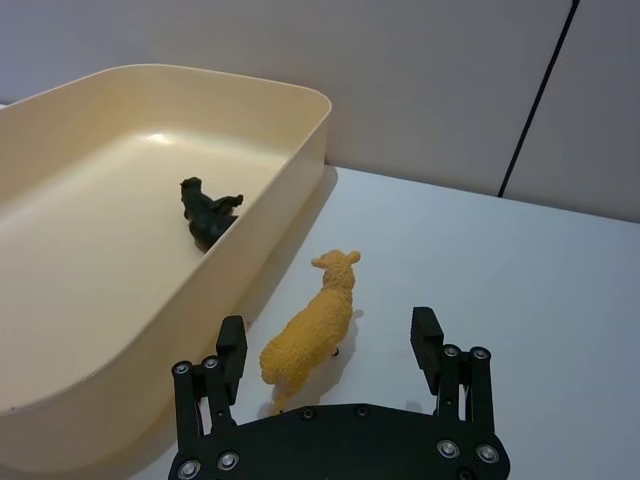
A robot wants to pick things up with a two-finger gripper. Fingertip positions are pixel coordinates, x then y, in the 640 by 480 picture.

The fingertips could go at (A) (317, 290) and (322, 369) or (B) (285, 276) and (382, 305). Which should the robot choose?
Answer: B

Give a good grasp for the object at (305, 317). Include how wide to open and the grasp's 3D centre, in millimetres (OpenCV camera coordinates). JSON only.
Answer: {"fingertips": [[288, 313], [365, 342]], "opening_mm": 51, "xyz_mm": [4, 54, 241]}

